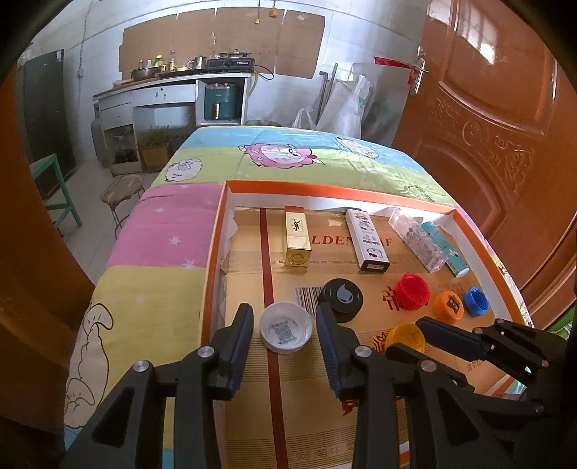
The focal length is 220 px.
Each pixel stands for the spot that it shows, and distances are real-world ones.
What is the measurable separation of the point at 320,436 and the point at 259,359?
0.199 feet

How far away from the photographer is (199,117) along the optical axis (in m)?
1.251

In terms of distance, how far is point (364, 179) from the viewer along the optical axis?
310 millimetres

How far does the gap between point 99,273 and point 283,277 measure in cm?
117.4

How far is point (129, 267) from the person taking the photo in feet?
0.481

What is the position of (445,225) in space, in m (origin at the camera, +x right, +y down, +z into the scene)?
(0.220, -0.037, 0.249)

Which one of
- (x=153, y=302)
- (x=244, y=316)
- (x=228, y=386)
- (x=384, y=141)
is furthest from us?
(x=384, y=141)

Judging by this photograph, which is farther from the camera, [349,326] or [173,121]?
[173,121]

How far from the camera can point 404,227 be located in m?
0.215

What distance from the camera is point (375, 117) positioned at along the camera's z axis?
4.082 ft

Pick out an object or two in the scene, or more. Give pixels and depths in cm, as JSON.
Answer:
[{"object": "cartoon-print quilt", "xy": [162, 231], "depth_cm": 18.0}]

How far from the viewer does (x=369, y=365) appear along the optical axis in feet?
0.226

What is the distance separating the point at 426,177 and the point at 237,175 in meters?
0.401

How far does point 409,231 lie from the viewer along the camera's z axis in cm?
20.9

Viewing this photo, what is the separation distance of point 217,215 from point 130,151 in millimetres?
1857

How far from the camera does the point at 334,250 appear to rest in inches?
7.51

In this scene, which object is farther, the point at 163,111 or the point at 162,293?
the point at 163,111

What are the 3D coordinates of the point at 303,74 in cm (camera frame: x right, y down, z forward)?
(14.2, -150.0, 141.7)
